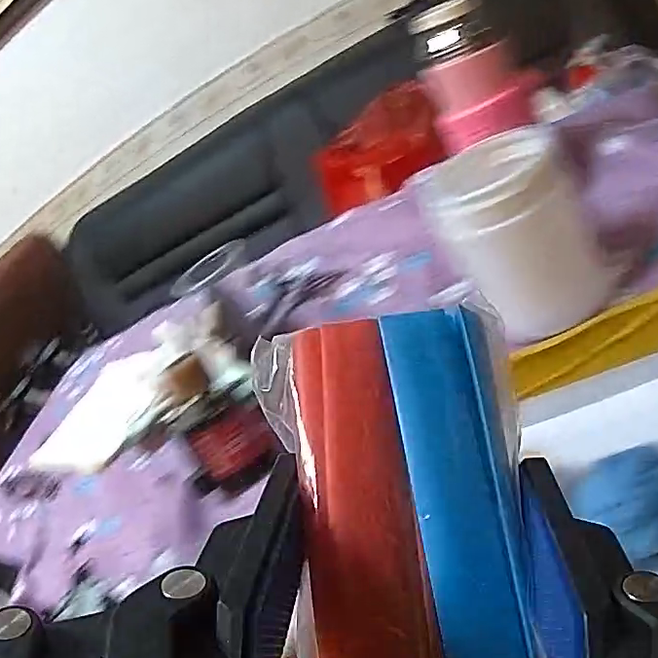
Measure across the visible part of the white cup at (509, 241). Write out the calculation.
Actual size ≈ 8.3 cm
Edges: (456, 269), (580, 206)
Apparent size = √((580 - 456)² + (269 - 206)²) = 139 px
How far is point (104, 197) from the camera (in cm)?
182.4
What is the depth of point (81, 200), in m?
1.83
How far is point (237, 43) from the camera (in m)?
1.58
